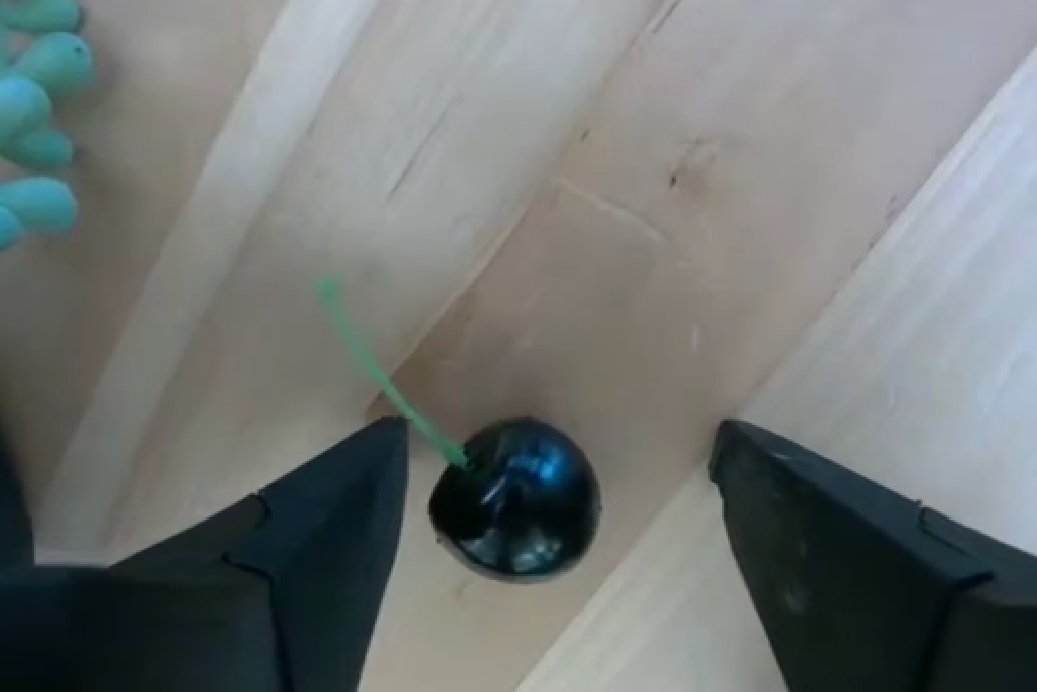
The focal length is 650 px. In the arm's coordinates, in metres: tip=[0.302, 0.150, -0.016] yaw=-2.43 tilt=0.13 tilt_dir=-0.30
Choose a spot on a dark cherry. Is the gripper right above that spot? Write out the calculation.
Dark cherry: at (514, 496)
Going straight down, the gripper lands at: (559, 450)
Offset right in the picture ~ -0.007 m
Offset up in the picture ~ 0.003 m
Picture right, in the arm's axes = (cos(yaw), sin(yaw)) = (cos(-2.43), sin(-2.43)) = (-0.757, -0.653)
Picture up, in the arm's axes = (-sin(yaw), cos(yaw)) = (0.653, -0.757)
Move = offset right * picture right + offset up * picture up = -0.007 * (-0.757, -0.653) + 0.003 * (0.653, -0.757) = (0.007, 0.002) m
Goal = tip + move = (0.302, 0.150) + (0.007, 0.002) = (0.309, 0.152) m
Distance to move = sqrt(0.007**2 + 0.002**2) = 0.007 m
Lined up (within 0.02 m)? 0.007 < 0.02, so yes
